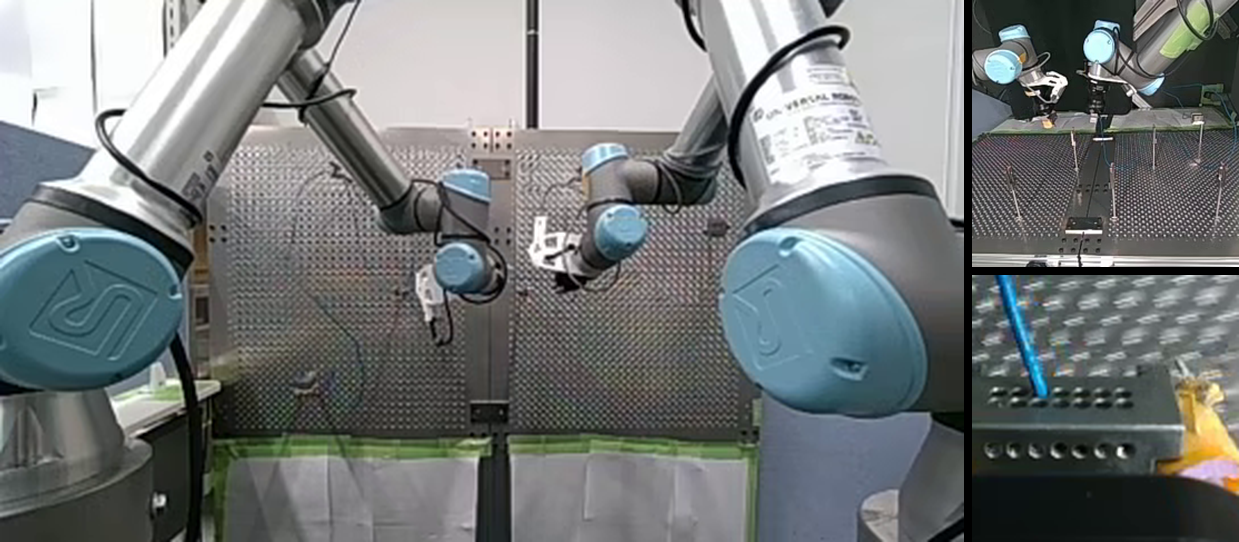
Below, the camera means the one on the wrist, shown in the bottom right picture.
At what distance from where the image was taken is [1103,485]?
0.285ft

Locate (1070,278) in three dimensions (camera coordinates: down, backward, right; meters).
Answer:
(-0.069, -0.349, -0.019)

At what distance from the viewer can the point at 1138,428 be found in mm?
109

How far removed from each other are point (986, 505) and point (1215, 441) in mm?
49

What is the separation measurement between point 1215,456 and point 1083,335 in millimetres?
261

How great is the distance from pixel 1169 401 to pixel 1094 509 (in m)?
0.04

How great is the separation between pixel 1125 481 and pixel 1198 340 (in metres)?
0.28

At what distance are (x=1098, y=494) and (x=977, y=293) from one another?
29.9 cm

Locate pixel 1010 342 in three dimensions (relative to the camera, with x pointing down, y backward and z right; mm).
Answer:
(-38, -373, -54)

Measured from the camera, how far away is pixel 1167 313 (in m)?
0.35

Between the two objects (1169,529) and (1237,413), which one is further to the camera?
(1237,413)

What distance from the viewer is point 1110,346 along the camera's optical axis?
368 mm

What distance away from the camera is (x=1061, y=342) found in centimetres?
37.2

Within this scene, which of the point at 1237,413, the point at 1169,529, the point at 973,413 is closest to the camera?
the point at 1169,529

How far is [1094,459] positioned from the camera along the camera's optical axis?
4.40 inches

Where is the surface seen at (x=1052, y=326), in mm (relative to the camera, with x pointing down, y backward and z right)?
(-46, -368, -30)

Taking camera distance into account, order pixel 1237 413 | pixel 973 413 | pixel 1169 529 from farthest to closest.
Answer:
pixel 1237 413 → pixel 973 413 → pixel 1169 529

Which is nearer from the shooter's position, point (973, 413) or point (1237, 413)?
point (973, 413)

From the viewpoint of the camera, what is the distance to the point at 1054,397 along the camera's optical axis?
4.55 inches

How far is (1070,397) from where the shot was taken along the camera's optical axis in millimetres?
115

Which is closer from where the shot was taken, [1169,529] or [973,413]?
[1169,529]

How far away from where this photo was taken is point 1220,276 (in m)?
0.34
